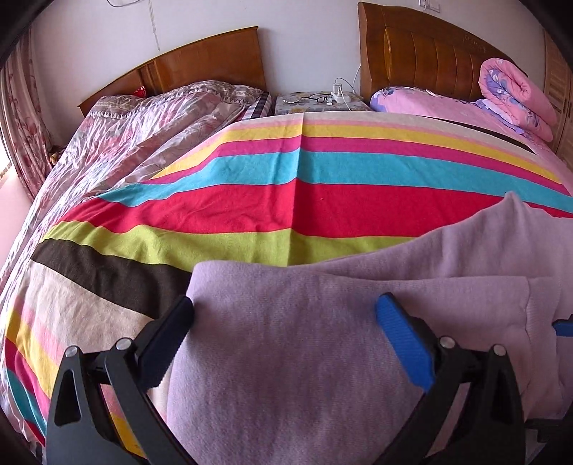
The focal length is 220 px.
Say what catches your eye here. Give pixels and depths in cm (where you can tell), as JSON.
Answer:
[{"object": "rolled pink quilt", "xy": [516, 97]}, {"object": "headboard", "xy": [430, 50]}, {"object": "striped blanket", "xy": [287, 207], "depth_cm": 18.1}]

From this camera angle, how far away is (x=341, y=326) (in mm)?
94

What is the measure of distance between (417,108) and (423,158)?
0.745 m

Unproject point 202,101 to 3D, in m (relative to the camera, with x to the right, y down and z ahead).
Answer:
(-0.389, -0.634, 0.848)

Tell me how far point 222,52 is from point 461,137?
1.279 m

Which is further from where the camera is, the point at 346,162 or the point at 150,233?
the point at 346,162

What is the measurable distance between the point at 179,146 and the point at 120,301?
2.184 ft

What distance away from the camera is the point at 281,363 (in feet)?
0.275

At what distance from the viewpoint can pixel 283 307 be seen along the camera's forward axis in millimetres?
98

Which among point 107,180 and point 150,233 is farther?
point 107,180

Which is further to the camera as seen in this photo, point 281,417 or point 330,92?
point 330,92

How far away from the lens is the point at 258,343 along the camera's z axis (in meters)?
0.088

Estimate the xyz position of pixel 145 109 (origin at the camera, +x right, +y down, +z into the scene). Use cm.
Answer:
(-76.4, -69.0, 88.2)

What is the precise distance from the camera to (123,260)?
0.158 m

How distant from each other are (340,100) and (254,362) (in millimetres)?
1191

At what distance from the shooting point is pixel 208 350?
0.086m

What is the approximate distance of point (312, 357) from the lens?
0.086 meters

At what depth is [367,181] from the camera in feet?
0.656
